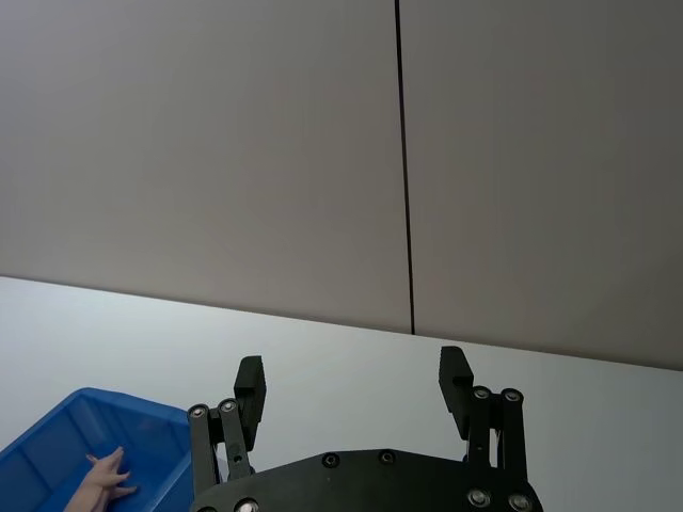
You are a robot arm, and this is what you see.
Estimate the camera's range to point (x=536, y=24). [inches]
~13.8 in
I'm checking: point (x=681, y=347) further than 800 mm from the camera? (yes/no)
No
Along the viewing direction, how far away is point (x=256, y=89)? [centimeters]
~47.9 cm
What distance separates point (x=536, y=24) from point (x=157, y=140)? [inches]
~18.4 in
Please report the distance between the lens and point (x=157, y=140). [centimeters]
~56.6 cm
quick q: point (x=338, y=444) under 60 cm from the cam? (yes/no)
Yes
